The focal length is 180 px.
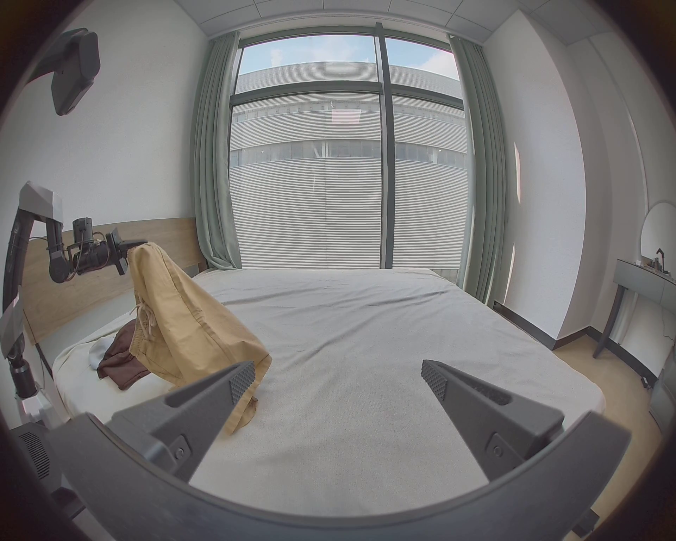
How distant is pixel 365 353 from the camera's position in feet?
1.691

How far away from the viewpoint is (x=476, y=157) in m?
1.151

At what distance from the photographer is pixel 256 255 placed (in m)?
1.583

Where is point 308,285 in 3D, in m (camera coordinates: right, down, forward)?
(-0.178, 0.089, 1.110)

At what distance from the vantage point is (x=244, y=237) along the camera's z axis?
5.066ft

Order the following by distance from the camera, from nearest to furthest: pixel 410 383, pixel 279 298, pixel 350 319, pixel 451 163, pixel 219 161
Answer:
pixel 410 383 < pixel 350 319 < pixel 279 298 < pixel 219 161 < pixel 451 163

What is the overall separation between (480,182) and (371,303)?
141.6cm

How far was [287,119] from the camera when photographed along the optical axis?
1.300 metres

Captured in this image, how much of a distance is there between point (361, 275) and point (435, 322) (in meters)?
0.711

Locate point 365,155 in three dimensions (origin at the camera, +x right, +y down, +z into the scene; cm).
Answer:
(23.6, -99.4, 139.9)

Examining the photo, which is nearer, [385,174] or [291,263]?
[385,174]

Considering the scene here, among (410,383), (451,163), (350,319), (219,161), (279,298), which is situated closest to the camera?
(410,383)

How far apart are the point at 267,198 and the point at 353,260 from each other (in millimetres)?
933

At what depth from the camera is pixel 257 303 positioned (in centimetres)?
84.5

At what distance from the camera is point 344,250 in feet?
5.237

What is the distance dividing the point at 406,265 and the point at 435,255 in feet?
0.932

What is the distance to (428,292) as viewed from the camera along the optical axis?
0.962 metres

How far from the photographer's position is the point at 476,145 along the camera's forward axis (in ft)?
3.673

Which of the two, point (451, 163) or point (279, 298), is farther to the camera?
point (451, 163)

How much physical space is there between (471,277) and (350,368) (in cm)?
150.4

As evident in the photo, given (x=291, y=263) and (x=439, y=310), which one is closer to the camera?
(x=439, y=310)

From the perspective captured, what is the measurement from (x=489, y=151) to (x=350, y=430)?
2.059 m

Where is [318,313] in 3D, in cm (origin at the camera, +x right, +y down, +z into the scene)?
(-8.4, 18.2, 76.1)
